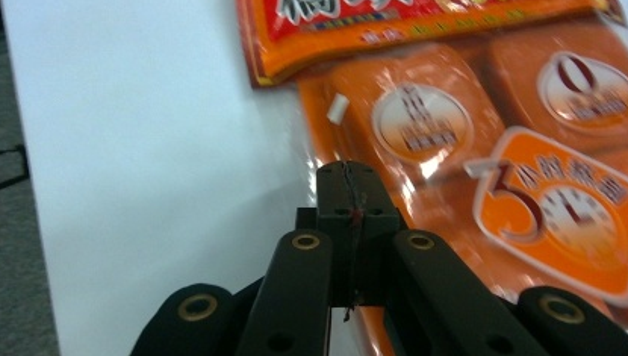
Question: Which is the closer of the two, point (195, 121) or point (524, 261)? Tell me briefly.
Answer: Of point (195, 121) and point (524, 261), the one in front from the camera's view is point (524, 261).

Question: Let me know whether point (215, 324) is farther from the camera than 8 centimetres.
Answer: no

Question: How far away from the viewer does point (245, 112) sit, in centimeters? Round it. Tell me briefly.
Answer: Point (245, 112) appears at a camera distance of 14 centimetres.

Question: What's the distance to point (471, 132) from the camera position, in centimeters? Round it. Tell me briefly.
Answer: The distance from the camera to point (471, 132) is 13 centimetres.

Question: Is point (318, 162) less than 32 centimetres from the camera?
Answer: yes

Question: Check whether the distance from the camera to point (205, 187) is below 30 centimetres.
Answer: yes

